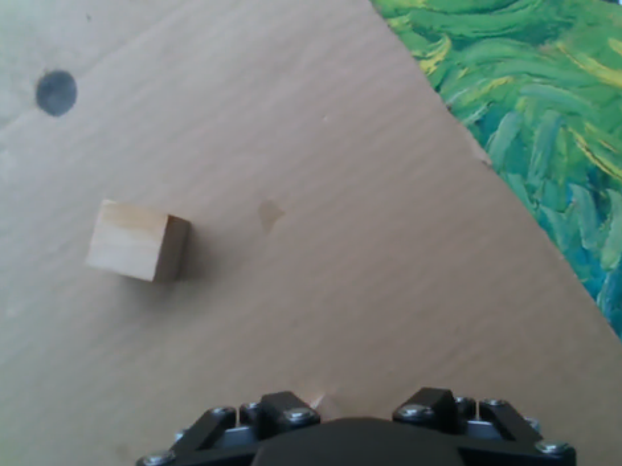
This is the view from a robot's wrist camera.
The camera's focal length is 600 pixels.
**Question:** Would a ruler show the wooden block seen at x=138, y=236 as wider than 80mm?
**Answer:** no

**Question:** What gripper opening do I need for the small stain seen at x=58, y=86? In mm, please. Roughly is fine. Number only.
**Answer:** 21

